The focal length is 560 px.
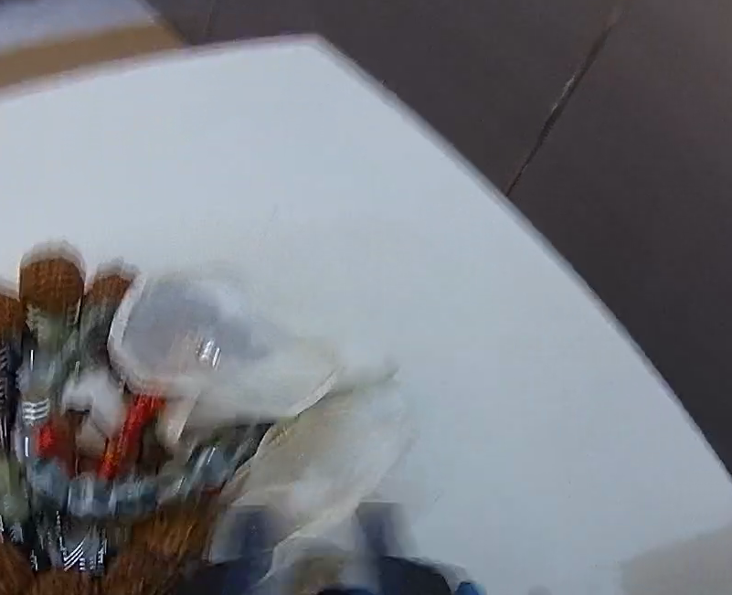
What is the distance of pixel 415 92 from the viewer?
736 millimetres

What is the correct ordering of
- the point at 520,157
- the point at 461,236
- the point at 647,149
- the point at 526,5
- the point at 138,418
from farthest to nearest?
the point at 520,157
the point at 526,5
the point at 647,149
the point at 461,236
the point at 138,418

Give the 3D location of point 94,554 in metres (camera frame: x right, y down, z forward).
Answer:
(-0.056, 0.052, 0.097)

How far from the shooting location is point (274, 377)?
0.434ft

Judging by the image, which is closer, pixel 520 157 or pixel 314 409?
pixel 314 409

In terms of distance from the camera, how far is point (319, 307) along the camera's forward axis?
18.3 centimetres

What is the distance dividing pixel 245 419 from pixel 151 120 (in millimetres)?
159

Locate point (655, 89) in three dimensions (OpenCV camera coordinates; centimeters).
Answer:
(29.4, -21.9, 48.9)

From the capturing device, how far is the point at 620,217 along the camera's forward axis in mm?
566

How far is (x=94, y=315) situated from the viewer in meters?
0.126

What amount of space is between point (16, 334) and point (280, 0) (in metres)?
0.929

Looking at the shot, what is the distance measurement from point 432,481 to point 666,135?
0.500m

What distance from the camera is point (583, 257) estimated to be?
616 mm

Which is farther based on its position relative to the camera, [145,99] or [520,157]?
[520,157]

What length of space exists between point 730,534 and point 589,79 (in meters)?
0.501

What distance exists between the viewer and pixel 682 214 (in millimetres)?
509

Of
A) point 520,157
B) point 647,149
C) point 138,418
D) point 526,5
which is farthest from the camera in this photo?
point 520,157

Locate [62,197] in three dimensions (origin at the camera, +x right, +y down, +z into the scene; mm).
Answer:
(-108, -40, 181)

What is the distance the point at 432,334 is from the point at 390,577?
11.1 cm

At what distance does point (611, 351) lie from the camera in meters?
0.214

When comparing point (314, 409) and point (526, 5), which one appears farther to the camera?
point (526, 5)

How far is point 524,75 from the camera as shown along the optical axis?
1.980 feet

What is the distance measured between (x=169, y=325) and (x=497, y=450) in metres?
0.105
